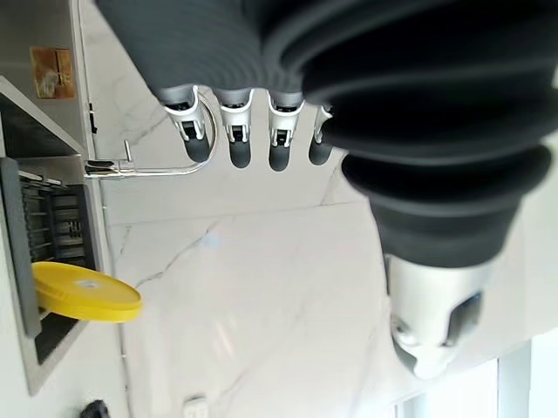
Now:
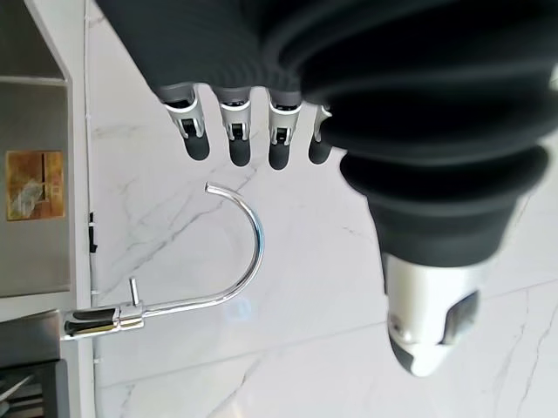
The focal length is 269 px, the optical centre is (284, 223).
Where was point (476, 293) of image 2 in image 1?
on the gripper
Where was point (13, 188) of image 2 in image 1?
[38, 75]
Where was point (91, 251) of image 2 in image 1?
[93, 132]
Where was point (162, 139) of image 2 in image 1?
hidden
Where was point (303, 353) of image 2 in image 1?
[252, 221]
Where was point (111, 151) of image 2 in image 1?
[101, 55]
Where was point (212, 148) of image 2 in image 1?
hidden
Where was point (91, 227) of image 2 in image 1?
[91, 114]
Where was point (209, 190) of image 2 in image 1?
hidden
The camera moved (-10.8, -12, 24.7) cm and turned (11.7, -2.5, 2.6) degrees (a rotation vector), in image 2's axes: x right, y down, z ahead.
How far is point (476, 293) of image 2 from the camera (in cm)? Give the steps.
Match in image 1: it moves with the camera, so can't triangulate
Estimated depth ≈ 7.1 cm
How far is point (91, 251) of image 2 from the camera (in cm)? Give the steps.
Match in image 1: (93, 132)
Lens distortion: small
Corrected for the turn = (93, 132) rotated by (-11.7, 2.5, -2.6) degrees = (115, 199)
Shift in y = 199 - 251 = -52 px
Pixels from centre = 199 - 223 = -24 px
Depth = (focal length · move down - pixels from centre · move ahead) / shift = (269 · (-12) - (-24) · 24.7) / (-52) = (-3228 - (-592.8)) / (-52) = -2635.2 / (-52) = 50.7 cm
